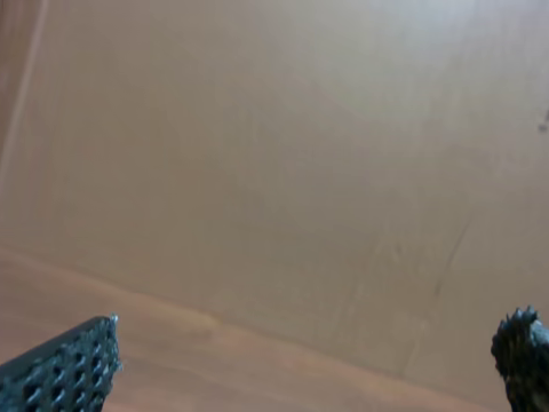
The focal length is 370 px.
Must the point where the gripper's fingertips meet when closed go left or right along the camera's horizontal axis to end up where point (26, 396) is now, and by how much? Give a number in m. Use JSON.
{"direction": "left", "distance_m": 0.044}

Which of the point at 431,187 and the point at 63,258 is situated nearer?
the point at 431,187

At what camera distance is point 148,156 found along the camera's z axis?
65.8 centimetres

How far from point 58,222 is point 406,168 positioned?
62.4cm

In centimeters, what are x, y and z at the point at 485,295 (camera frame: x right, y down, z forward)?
(39.1, 16.7, 66.3)

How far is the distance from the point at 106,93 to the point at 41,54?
0.407 ft

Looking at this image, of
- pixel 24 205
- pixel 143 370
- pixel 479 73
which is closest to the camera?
pixel 143 370

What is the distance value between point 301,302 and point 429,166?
33.5 cm

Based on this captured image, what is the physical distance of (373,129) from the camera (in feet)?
2.067

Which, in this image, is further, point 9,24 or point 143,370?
point 9,24

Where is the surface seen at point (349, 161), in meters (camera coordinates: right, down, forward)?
(0.131, -0.077, 0.640)

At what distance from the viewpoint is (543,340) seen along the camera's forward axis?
81 mm

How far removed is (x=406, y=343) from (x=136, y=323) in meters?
0.480

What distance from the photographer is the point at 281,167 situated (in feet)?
2.126

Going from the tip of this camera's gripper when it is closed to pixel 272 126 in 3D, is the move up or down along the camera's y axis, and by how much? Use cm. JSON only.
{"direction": "up", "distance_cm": 17.0}

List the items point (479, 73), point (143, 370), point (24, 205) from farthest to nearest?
point (24, 205), point (479, 73), point (143, 370)

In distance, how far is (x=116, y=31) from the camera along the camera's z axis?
0.631m

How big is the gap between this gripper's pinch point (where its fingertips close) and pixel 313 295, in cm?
60.3

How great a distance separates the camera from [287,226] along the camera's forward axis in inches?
26.09

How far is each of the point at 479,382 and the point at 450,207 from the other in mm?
352

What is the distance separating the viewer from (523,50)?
1.961 feet

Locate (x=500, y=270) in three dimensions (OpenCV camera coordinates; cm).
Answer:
(41.5, 11.9, 65.4)

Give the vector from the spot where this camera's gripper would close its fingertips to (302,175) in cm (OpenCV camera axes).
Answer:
(4.5, -8.7, 55.3)

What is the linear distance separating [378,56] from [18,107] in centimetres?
61.7

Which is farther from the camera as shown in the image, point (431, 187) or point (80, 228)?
point (80, 228)

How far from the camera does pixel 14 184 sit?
0.679m

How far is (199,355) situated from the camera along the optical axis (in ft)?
1.870
